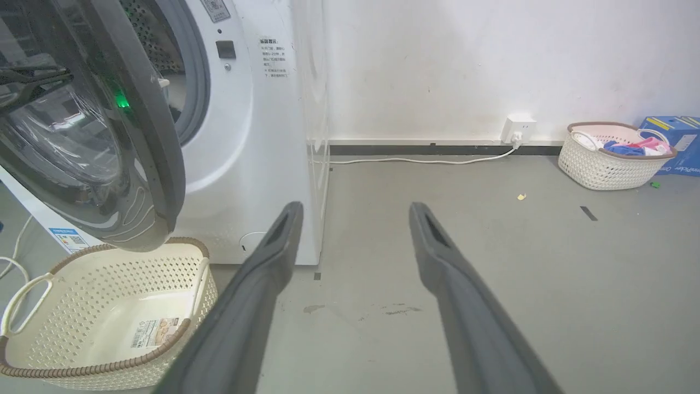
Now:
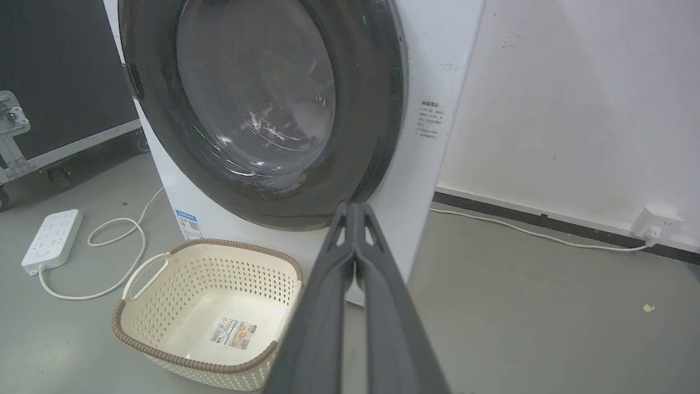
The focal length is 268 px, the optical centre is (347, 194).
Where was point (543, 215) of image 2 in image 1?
[432, 144]
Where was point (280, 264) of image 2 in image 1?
[183, 249]
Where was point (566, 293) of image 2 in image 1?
[458, 202]
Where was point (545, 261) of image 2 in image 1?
[439, 182]
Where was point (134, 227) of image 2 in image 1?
[10, 264]
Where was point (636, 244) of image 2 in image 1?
[506, 150]
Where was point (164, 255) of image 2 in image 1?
[44, 277]
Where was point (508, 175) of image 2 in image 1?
[395, 114]
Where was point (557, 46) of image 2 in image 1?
out of view
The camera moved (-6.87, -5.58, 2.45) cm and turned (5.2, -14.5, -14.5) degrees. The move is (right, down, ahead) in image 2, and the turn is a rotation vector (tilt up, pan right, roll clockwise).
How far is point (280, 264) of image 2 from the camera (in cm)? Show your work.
Same point in image 1: (183, 249)
Lens distortion: small
Without the rotation = (183, 249) rotated by (-5.2, 14.5, 14.5) degrees = (253, 236)
Disparity in y = 236 - 264 = -28 px
Pixels from centre = 236 - 194 = 42 px
Depth = (focal length * move down - pixels from centre * move ahead) / disparity = (268 * (-5.58) - 42 * 2.45) / (-28) = (-1495.44 - 102.9) / (-28) = -1598.34 / (-28) = 57.1 cm
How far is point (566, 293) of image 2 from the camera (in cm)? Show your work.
Same point in image 1: (458, 202)
Lens distortion: too large to triangulate
Estimated depth ~ 69.5 cm
